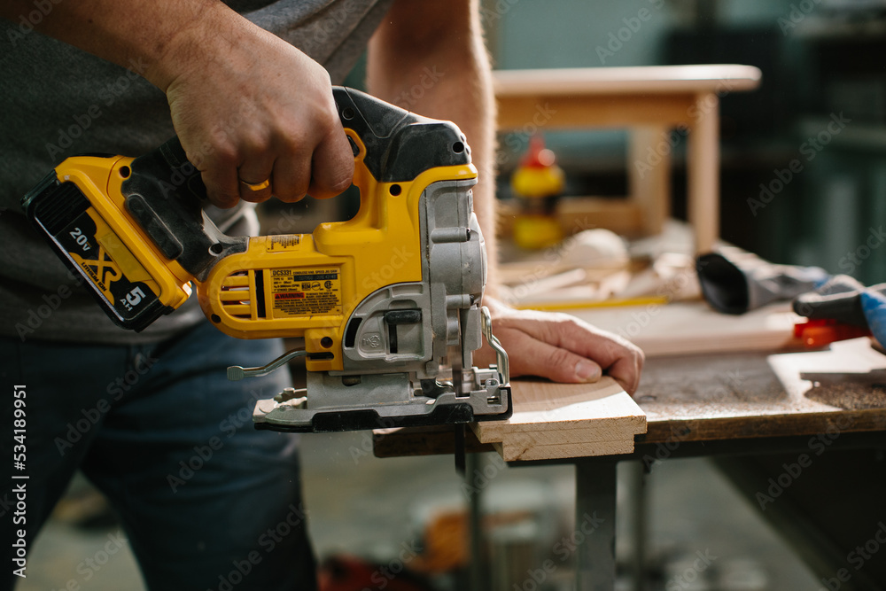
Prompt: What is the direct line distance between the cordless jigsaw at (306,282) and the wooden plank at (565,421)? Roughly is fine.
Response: Around 177 millimetres.

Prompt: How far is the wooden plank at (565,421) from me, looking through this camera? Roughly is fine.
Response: Around 607 millimetres.

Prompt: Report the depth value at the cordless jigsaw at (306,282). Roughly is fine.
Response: Around 595 millimetres.

